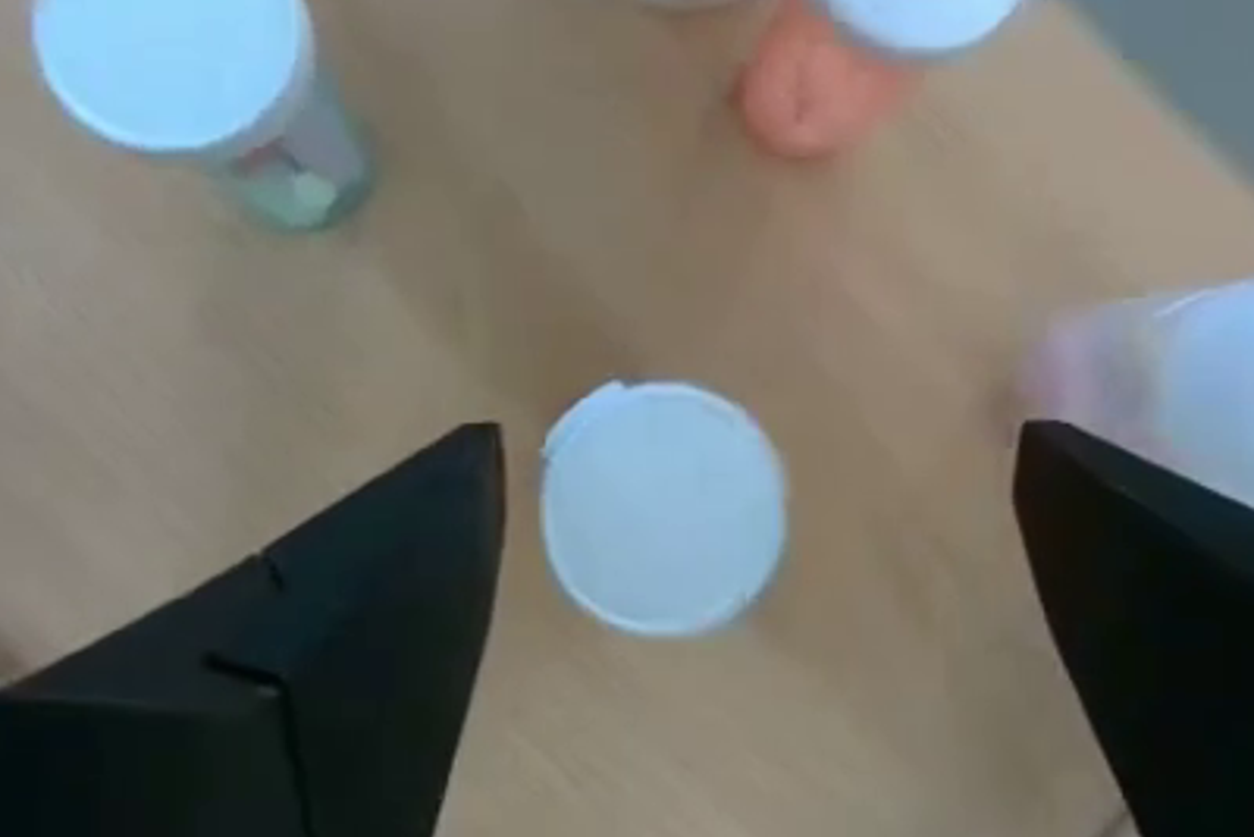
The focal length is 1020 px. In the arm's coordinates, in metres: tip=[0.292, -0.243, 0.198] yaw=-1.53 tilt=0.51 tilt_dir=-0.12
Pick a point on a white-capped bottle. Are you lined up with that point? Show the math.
White-capped bottle: at (663, 503)
Going straight down, the gripper lands at: (784, 478)
Error right in the image ≈ -0.013 m
Error up in the image ≈ -0.002 m
Image right, in the arm's axes = (cos(yaw), sin(yaw)) = (cos(-1.53), sin(-1.53)) = (0.041, -0.999)
Image up, in the arm's axes = (-sin(yaw), cos(yaw)) = (0.999, 0.041)
Move = error right · image right + error up · image up = -0.013 · (0.041, -0.999) + (-0.002) · (0.999, 0.041) = (-0.003, 0.013) m
Goal = tip + move = (0.292, -0.243) + (-0.003, 0.013) = (0.289, -0.230) m
Distance to move = √((-0.003)² + 0.013²) = 0.013 m
Lined up (within 0.02 m)? 0.013 < 0.02, so yes
